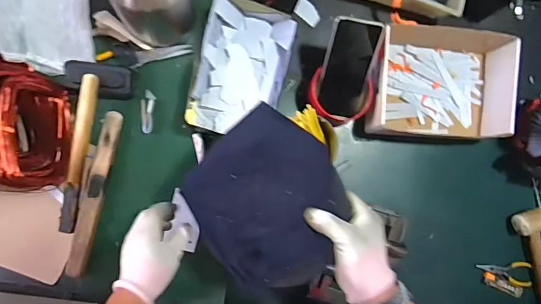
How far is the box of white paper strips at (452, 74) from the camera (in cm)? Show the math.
Opposite edges: (369, 71), (519, 71)
Actual span ≈ 26.7 cm
Span in the image = 519 - 369 = 150 px
Focal length ≈ 380 px
Depth = focal length · actual span / span in the image = 380 · 26.7 / 150 = 67.6 cm
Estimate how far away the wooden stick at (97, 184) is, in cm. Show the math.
Opposite edges: (112, 111), (70, 277)
Actual span ≈ 28.6 cm
Span in the image = √((112 - 70)² + (277 - 111)²) = 171 px
Depth = focal length · actual span / span in the image = 380 · 28.6 / 171 = 63.6 cm
